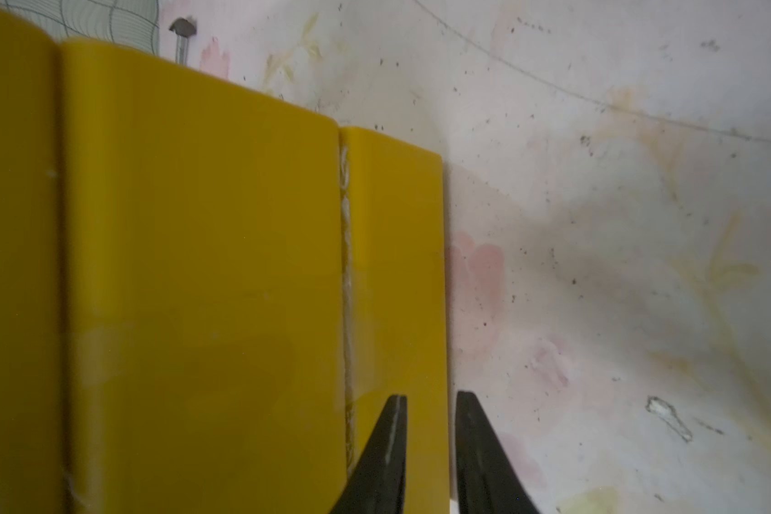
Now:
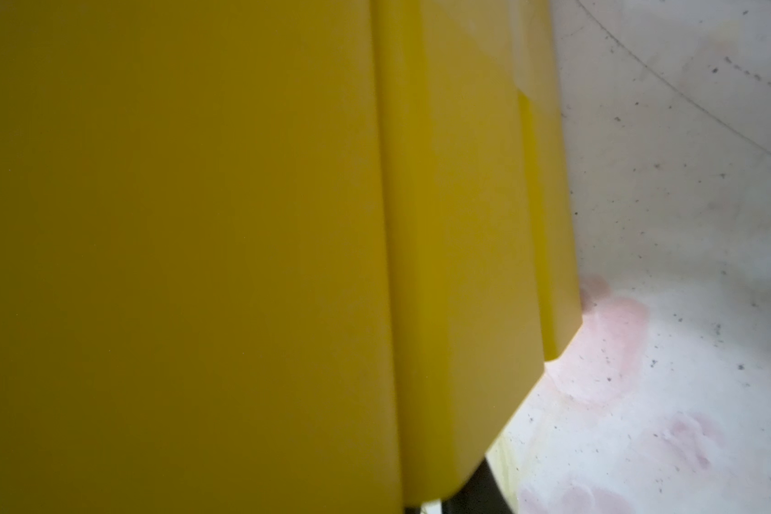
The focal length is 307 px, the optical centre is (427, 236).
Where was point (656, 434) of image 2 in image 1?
[526, 365]
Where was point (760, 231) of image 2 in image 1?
[566, 156]
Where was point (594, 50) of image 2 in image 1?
[429, 36]
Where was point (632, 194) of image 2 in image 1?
[475, 151]
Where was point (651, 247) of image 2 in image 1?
[495, 193]
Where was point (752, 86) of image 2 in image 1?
[538, 36]
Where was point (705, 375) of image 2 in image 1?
[551, 297]
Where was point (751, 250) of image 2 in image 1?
[562, 174]
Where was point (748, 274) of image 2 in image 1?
[564, 197]
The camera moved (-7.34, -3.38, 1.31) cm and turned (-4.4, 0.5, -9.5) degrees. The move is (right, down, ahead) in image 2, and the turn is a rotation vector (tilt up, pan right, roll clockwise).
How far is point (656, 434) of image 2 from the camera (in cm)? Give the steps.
In image 1: (526, 365)
Lens distortion: small, but non-square pixels can throw off triangulation
Depth ≈ 15.2 cm
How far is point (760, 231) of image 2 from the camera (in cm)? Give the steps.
In image 1: (566, 156)
Lens distortion: small
Without the rotation = (566, 156) rotated by (4.4, -0.5, 9.5) degrees = (579, 155)
Disparity in x = 579 − 760 = -181 px
Pixels from centre = 579 − 427 = 152 px
Depth = (focal length × move right − pixels from centre × move ahead) ÷ disparity = (307 × (-7.34) − 152 × 1.31) ÷ (-181) = (-2253.38 − 199.12) ÷ (-181) = -2452.5 ÷ (-181) = 13.5 cm
